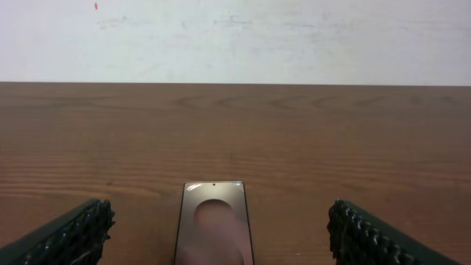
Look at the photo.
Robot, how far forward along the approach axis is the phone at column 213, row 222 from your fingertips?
roughly 13.8 centimetres
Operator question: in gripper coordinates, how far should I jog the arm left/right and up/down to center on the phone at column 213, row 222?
0.9 centimetres to the left; 15.4 centimetres down
